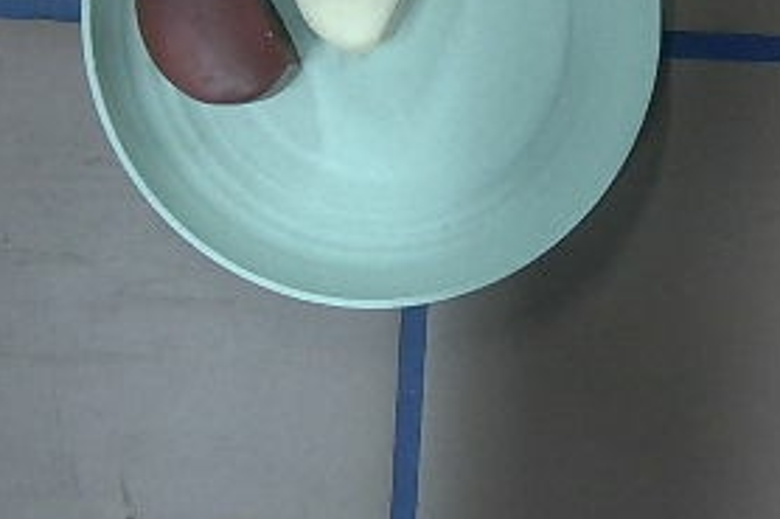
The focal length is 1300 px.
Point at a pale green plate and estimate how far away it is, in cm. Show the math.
Position in the image: (416, 166)
Opposite edges: (82, 16), (657, 16)
Size in pixels = 657 − 82 = 575 px
Real size ≈ 19.8 cm
Depth = focal length × real size / size in pixels = 1300 × 19.8 / 575 = 44.8 cm
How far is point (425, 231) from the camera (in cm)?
47.5
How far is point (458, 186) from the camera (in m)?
0.477
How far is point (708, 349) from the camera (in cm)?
48.9
